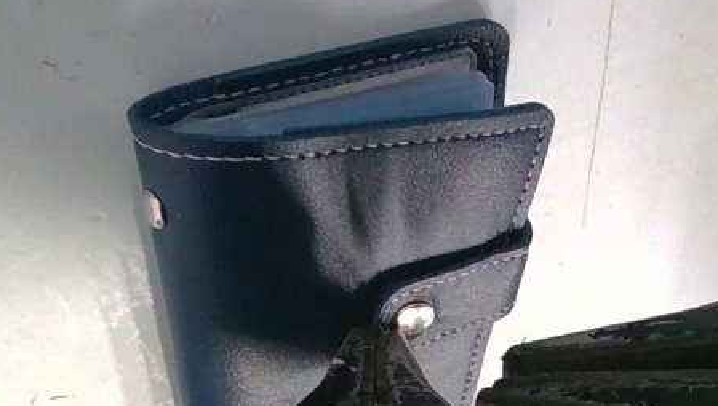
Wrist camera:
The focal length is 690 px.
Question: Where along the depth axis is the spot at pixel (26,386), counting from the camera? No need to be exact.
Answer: 0.13 metres

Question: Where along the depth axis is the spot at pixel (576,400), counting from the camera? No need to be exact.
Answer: 0.11 metres

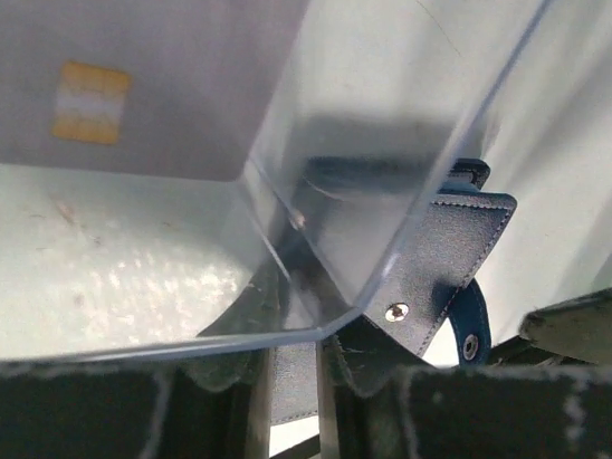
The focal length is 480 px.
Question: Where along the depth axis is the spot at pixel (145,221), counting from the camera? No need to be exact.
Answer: 0.12 metres

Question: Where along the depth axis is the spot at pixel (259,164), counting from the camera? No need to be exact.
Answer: 0.12 metres

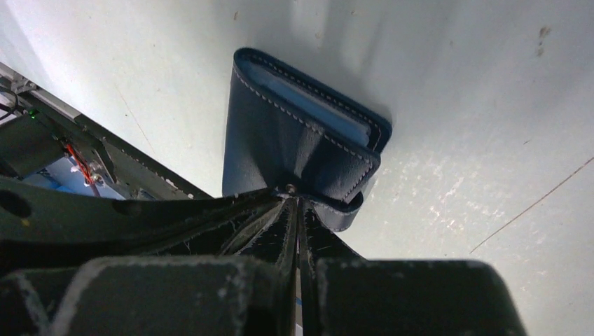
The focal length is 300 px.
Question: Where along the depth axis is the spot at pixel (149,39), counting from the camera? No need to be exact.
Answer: 0.17 metres

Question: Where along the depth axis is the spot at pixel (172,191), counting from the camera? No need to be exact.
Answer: 0.29 metres

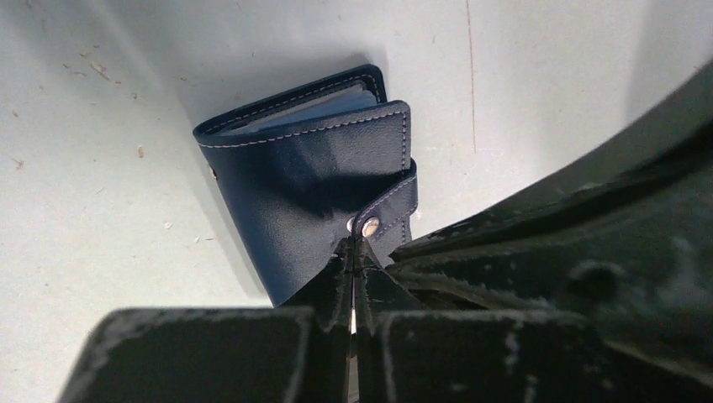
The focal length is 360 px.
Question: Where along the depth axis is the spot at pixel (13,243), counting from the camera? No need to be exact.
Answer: 0.13 metres

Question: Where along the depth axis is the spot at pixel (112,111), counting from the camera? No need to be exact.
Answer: 0.12 metres

